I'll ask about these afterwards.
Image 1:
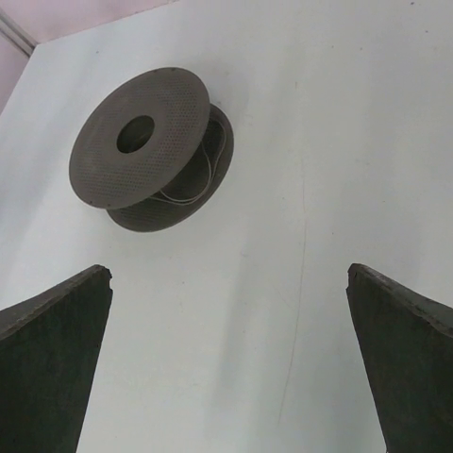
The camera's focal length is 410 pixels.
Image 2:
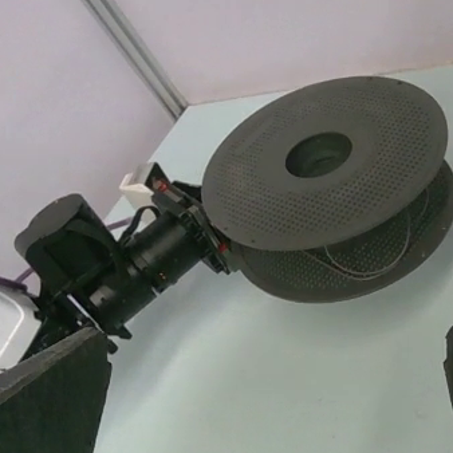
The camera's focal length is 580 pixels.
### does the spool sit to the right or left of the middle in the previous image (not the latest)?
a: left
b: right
a: left

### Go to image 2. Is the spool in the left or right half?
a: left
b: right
b: right

